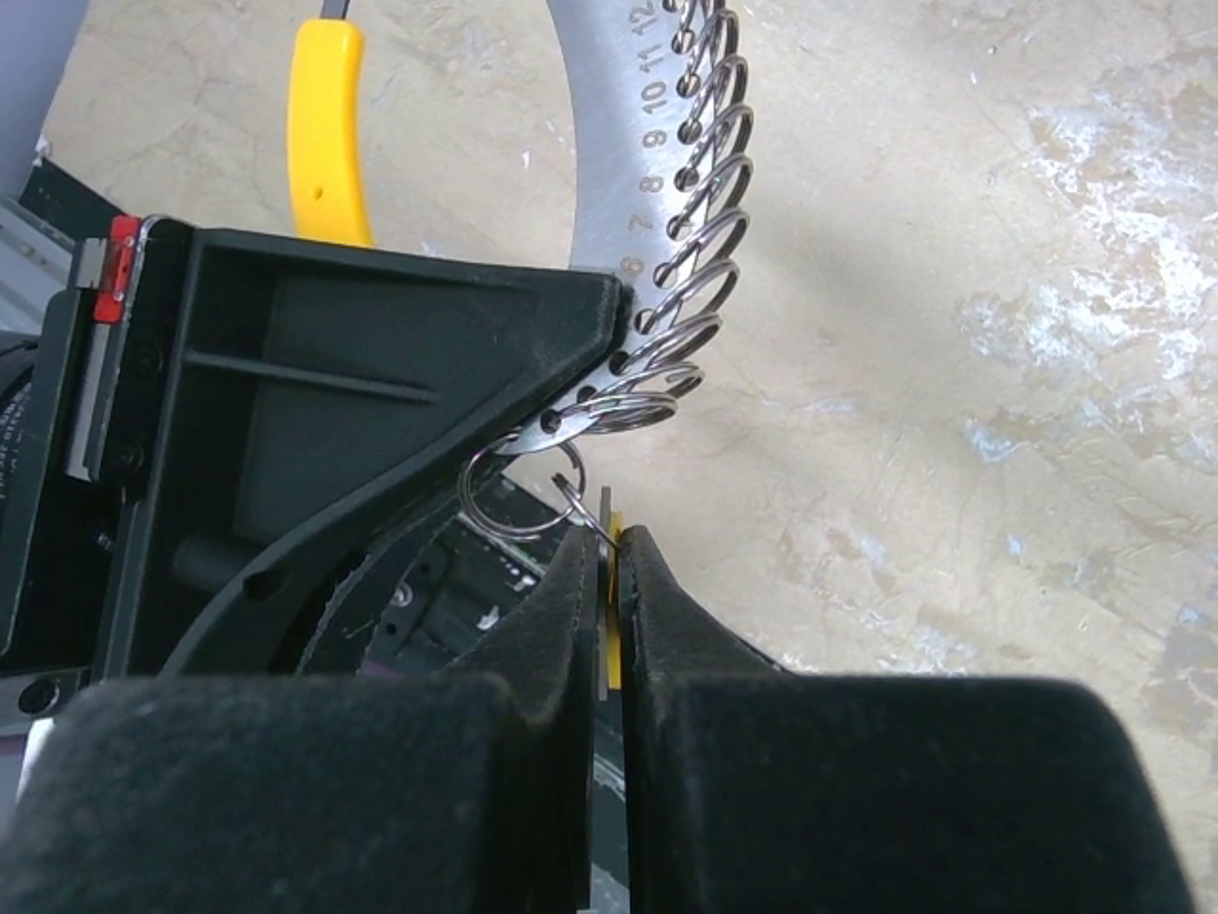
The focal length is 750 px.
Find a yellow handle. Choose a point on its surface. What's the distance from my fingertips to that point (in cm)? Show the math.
Where the fingertips would meet: pixel (615, 546), depth ≈ 15.0 cm
Yellow handle: pixel (324, 90), depth ≈ 15.0 cm
Forward = object depth - fingertip depth = 15.0 - 15.0 = 0.0 cm
Right of the fingertips ≈ -5.9 cm
Down from the fingertips ≈ -9.2 cm
Straight-line distance = √(forward² + right² + down²) = √(0.0² + (-5.9)² + (-9.2)²) = 10.9 cm
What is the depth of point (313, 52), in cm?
15.1
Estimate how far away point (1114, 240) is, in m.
0.315
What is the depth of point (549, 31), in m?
0.367
